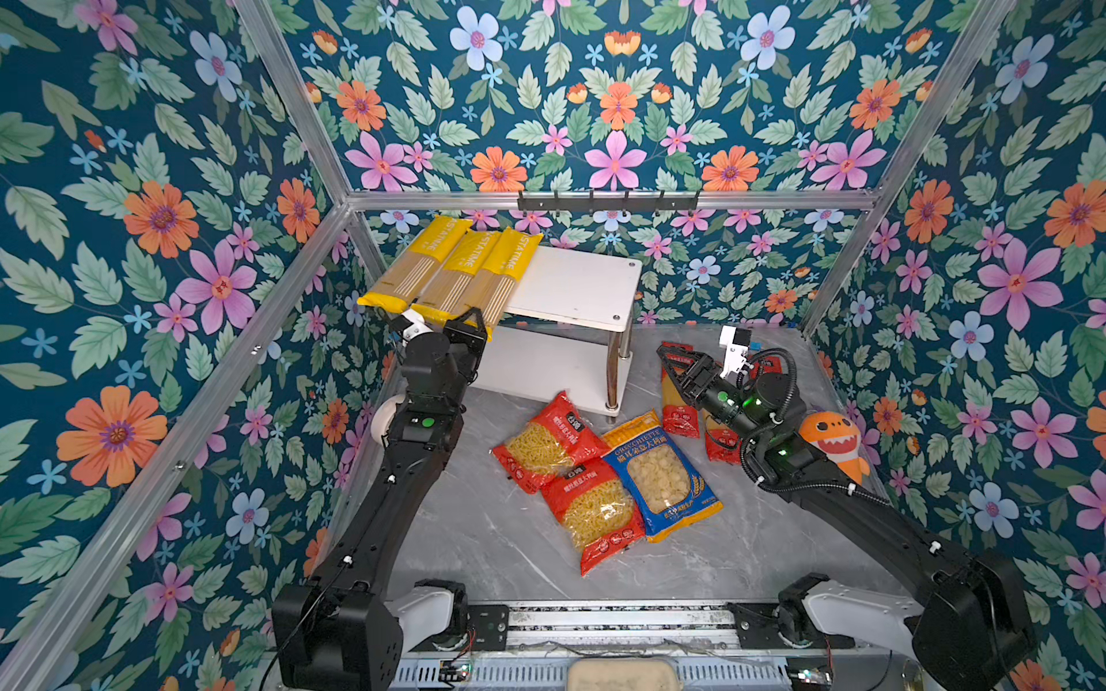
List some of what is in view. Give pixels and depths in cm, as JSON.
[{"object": "black hook rail", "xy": [689, 204], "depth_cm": 93.7}, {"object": "beige box at bottom", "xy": [583, 674], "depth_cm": 67.4}]
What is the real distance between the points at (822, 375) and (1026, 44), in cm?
74.8
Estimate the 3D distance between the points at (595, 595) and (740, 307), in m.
0.849
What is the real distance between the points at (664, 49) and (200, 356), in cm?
89.4
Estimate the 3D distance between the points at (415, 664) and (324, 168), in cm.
97.6
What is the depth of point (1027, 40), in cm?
65.1
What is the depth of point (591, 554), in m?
0.792
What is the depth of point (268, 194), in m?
0.750
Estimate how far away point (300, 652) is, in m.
0.394
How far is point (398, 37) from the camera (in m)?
0.723
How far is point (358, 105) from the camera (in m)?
0.812
